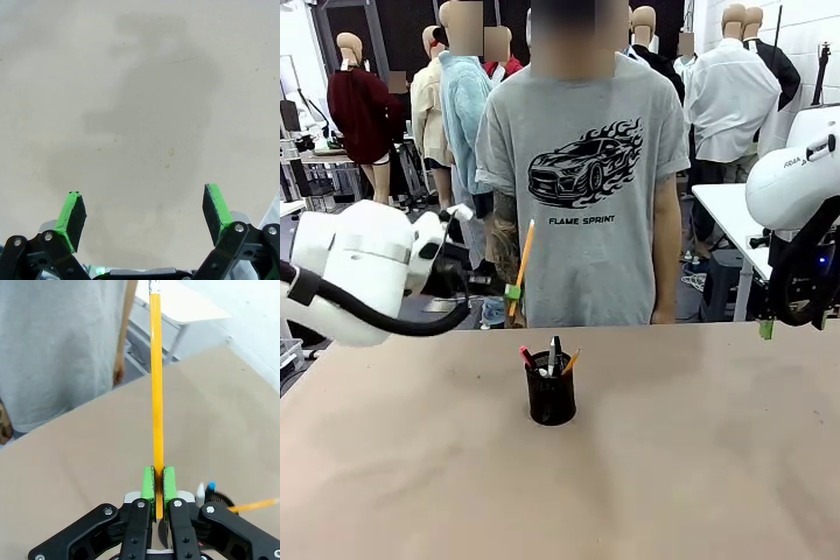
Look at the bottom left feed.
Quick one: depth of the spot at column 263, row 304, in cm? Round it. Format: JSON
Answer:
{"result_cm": 120}
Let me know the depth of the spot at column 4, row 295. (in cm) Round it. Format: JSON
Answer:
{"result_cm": 24}
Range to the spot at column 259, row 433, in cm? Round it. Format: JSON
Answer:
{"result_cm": 51}
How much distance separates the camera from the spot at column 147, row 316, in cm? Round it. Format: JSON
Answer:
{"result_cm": 202}
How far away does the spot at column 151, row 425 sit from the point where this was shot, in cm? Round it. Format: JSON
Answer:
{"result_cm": 42}
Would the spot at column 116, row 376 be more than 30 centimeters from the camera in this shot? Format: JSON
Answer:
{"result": true}
